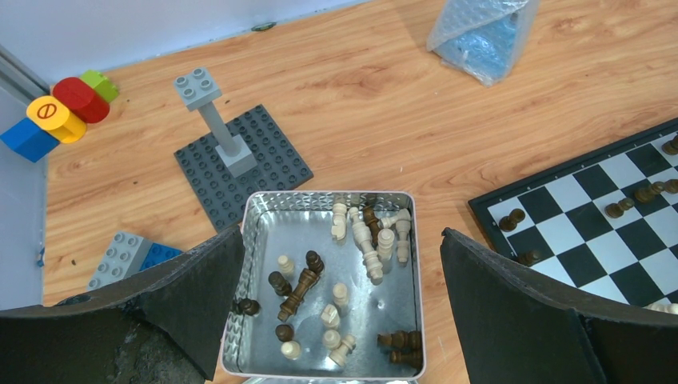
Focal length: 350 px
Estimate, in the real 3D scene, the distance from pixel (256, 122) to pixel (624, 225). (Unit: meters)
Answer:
0.430
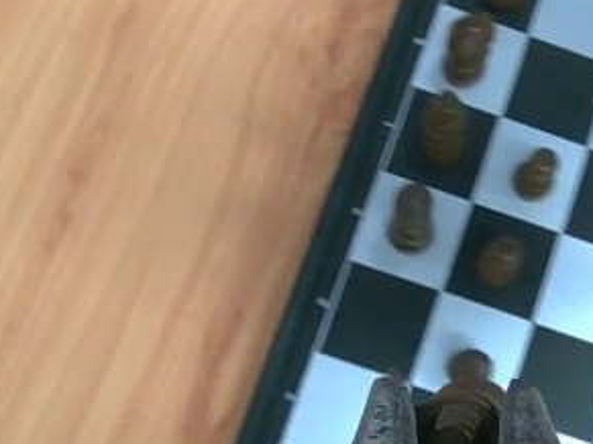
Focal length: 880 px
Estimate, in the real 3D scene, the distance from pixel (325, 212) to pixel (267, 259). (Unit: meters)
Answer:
0.034
